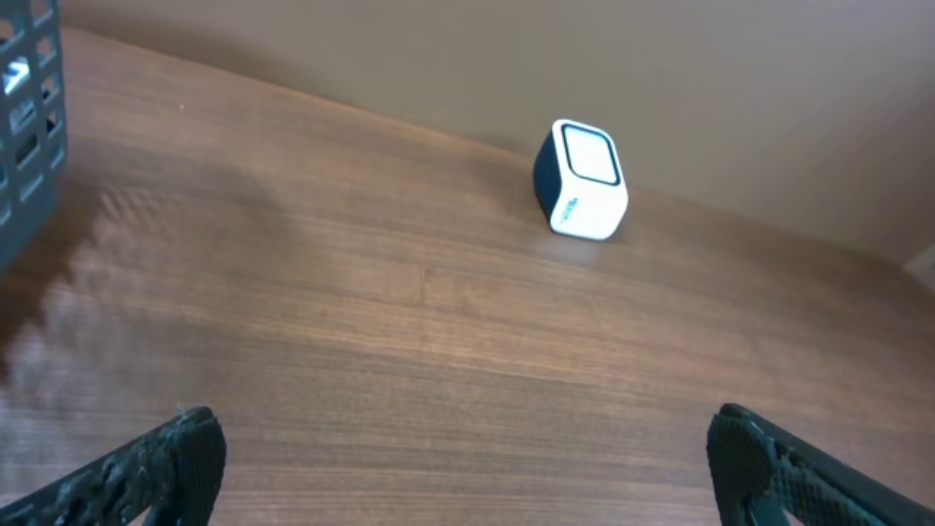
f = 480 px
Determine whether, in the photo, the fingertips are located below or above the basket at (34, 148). Below.
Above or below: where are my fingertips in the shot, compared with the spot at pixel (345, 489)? Above.
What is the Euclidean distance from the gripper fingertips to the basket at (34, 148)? 13 in.
